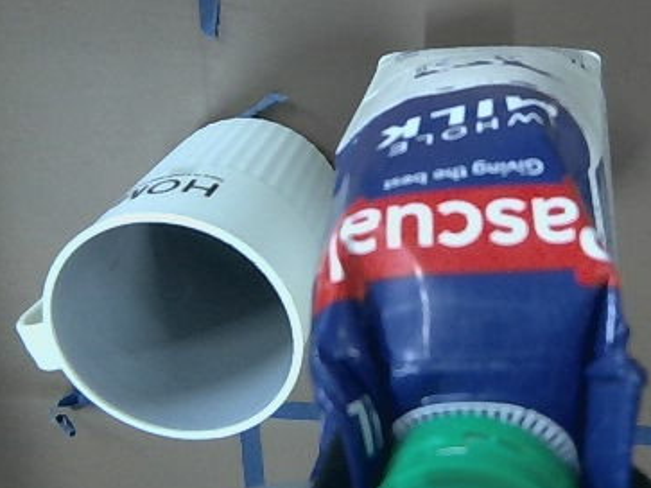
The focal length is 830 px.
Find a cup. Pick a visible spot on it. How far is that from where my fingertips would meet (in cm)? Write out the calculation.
Where the fingertips would meet: at (457, 442), depth ≈ 16.0 cm
Cup: at (171, 313), depth ≈ 32.0 cm
Ahead = object depth − fingertip depth = 32.0 − 16.0 = 16.0 cm
Right of the fingertips ≈ -9.8 cm
Down from the fingertips ≈ 0.8 cm
Total distance = √(ahead² + right² + down²) = √(16.0² + (-9.8)² + 0.8²) = 18.8 cm
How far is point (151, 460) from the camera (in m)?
0.41
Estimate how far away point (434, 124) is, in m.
0.16
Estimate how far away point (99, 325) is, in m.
0.29
